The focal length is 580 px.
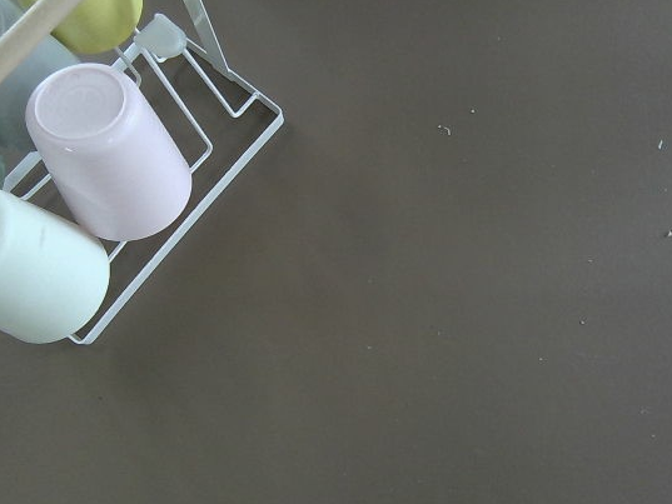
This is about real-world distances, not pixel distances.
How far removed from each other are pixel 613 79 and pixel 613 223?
11.9 centimetres

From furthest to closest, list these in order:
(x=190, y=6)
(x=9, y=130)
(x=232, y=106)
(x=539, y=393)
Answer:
(x=232, y=106) > (x=539, y=393) > (x=190, y=6) > (x=9, y=130)

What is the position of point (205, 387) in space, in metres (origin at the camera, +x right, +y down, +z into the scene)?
(-0.092, 0.096, 0.413)

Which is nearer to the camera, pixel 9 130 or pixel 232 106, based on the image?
pixel 9 130

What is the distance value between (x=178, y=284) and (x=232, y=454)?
127 mm

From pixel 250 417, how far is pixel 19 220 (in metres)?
0.20

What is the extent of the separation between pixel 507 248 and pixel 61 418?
0.34m

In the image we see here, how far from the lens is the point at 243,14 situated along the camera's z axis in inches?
18.75

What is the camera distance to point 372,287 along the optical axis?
427 mm

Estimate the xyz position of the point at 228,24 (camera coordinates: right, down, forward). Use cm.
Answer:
(-8.7, -18.5, 47.4)

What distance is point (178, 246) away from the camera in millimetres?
435

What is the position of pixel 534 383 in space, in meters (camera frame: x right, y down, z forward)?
(0.141, 0.093, 0.412)

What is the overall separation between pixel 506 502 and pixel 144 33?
0.37 metres

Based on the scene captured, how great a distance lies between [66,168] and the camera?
11.52 inches

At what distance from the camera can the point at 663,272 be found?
1.406 ft

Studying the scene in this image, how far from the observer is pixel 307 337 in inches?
16.53

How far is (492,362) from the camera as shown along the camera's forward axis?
0.41 m

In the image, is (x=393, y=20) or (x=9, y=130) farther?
(x=393, y=20)

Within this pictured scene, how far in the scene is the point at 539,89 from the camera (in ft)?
1.51

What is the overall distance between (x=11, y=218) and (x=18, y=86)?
0.283 feet

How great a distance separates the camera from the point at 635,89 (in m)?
0.46

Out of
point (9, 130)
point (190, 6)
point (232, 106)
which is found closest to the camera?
point (9, 130)
